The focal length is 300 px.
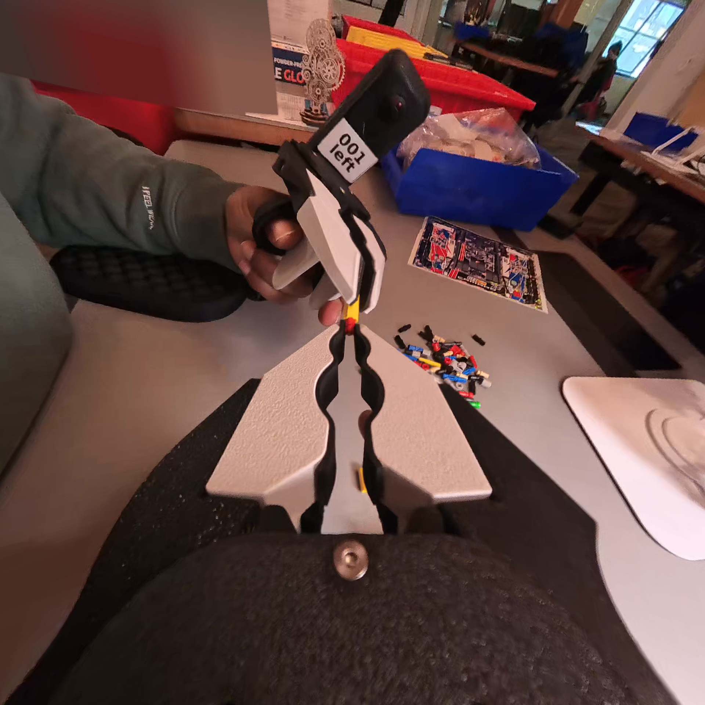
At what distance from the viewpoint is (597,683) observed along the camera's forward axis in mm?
38

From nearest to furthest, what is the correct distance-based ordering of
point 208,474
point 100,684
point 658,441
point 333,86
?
point 100,684, point 208,474, point 658,441, point 333,86

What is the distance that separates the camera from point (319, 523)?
200 millimetres

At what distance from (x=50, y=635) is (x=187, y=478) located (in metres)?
0.181

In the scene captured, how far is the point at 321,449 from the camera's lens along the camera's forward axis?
0.073m

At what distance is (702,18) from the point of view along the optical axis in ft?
9.760

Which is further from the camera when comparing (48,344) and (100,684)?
(48,344)

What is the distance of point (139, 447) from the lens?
209 mm

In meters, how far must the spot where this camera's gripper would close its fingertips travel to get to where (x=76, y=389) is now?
0.228

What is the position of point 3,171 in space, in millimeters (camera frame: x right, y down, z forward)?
(-287, -149, 243)

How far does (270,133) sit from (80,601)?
688 mm

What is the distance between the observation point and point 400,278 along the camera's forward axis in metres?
0.393

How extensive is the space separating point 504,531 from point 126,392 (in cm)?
27.1

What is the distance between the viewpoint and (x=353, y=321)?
14.0 cm

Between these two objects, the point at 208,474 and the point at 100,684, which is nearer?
the point at 100,684

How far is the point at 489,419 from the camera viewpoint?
28.0 cm

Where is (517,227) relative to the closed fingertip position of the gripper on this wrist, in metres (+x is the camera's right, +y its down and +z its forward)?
(0.308, -0.218, 0.398)

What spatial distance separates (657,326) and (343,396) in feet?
1.625

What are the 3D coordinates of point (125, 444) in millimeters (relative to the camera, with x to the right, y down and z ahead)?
(-161, 65, 209)

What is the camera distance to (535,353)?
0.349 m

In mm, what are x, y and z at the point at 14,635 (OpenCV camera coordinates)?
(-167, 140, 146)

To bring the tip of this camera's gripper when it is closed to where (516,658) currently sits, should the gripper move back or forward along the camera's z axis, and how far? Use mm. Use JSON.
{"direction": "back", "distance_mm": 113}

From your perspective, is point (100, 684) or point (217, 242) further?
point (217, 242)

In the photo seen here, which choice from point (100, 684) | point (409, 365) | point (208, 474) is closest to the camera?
point (100, 684)

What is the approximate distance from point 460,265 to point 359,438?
0.320 meters

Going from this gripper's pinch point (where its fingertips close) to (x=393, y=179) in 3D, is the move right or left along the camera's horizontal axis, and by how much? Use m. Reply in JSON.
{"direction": "right", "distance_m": 0.069}

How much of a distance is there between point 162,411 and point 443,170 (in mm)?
485
